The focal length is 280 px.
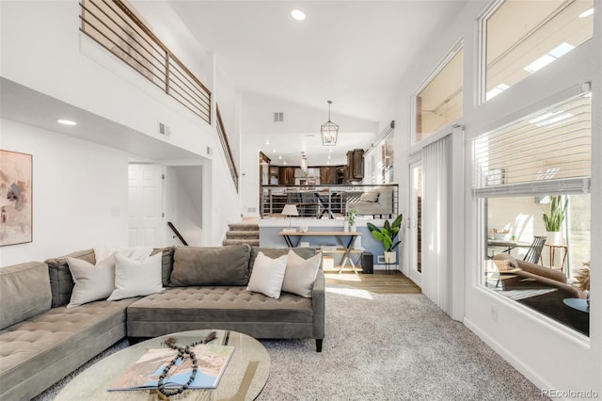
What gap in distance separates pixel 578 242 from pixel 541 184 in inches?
18.9

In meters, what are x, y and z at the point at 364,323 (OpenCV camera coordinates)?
(0.72, 1.39, 3.22)

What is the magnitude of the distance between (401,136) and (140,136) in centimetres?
457

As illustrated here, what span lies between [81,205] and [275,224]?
3.33m

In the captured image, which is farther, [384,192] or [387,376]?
[384,192]

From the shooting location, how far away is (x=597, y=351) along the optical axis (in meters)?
1.66

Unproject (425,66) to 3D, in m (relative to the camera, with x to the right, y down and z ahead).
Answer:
(1.94, -2.09, 4.42)

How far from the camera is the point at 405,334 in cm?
296

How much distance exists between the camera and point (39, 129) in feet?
11.3

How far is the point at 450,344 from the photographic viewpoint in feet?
9.09

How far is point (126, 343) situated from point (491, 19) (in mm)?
4857

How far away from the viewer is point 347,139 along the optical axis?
29.1 ft

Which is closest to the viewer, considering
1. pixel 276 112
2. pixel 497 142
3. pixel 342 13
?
pixel 497 142

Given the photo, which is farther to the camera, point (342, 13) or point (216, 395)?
point (342, 13)

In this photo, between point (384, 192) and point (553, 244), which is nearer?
point (553, 244)

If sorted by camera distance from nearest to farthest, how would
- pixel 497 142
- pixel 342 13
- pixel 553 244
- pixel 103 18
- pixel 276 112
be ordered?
1. pixel 553 244
2. pixel 497 142
3. pixel 342 13
4. pixel 103 18
5. pixel 276 112

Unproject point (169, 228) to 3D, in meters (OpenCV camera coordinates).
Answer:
(-2.90, 0.61, 6.26)

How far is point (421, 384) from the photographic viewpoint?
2154 mm

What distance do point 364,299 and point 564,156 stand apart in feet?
9.26

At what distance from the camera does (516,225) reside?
8.42ft

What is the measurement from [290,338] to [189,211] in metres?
5.03

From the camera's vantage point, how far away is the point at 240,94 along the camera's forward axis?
7.27 meters

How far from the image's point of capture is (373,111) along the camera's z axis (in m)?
7.06
